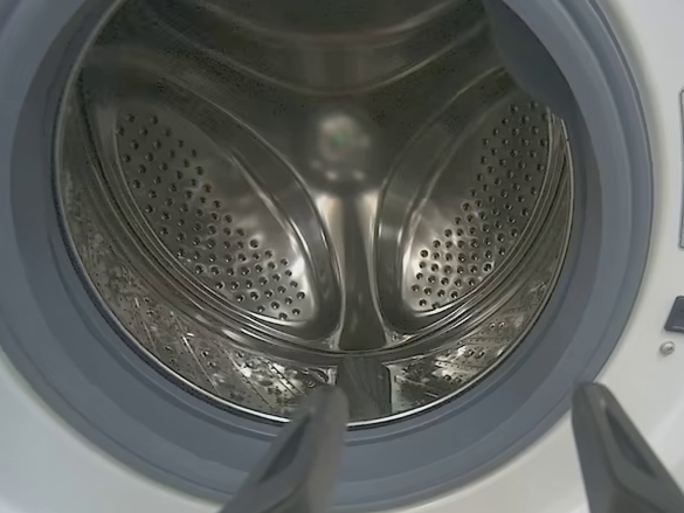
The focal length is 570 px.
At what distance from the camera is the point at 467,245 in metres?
0.671

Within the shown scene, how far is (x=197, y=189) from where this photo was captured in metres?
0.673

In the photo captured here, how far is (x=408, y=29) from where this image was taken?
0.589m

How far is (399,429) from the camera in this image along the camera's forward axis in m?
0.377

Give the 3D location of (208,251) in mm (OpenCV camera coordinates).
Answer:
(-147, -1, 698)

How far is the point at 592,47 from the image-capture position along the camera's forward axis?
0.257 metres

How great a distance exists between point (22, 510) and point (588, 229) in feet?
1.190

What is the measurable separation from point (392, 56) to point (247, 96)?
151mm

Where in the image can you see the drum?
(329, 179)

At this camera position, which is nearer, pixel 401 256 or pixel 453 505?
pixel 453 505

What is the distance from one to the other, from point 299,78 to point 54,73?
13.77 inches

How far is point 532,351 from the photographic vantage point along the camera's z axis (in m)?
0.341

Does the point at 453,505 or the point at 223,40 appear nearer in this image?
the point at 453,505

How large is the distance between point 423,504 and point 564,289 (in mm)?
168

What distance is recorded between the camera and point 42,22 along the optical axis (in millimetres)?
265

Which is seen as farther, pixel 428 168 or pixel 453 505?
pixel 428 168

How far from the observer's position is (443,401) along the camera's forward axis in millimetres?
384

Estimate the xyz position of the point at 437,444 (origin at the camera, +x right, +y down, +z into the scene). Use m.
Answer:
(0.061, 0.121, 0.351)
